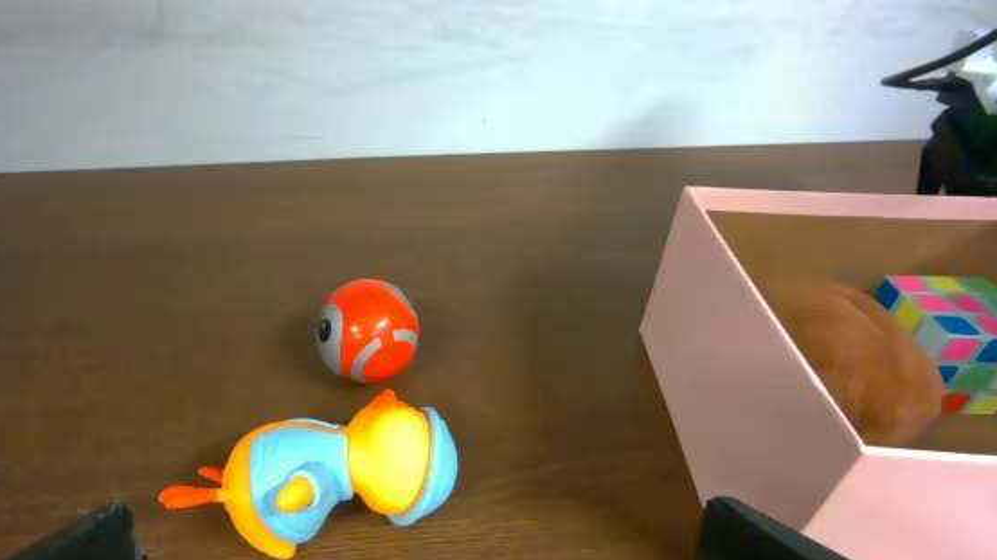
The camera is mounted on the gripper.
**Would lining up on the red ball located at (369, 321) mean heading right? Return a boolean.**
false

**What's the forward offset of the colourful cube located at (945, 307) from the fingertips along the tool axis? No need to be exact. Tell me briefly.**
About 8 in, forward only.

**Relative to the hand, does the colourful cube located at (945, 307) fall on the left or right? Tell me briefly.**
Confirmed: right.

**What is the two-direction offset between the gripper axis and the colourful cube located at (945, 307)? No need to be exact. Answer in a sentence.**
Aligning the claw with the colourful cube located at (945, 307) in the gripper's own frame takes 11 in right and 2 in down.

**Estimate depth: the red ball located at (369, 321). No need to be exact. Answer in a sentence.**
The red ball located at (369, 321) sits about 12 in away.

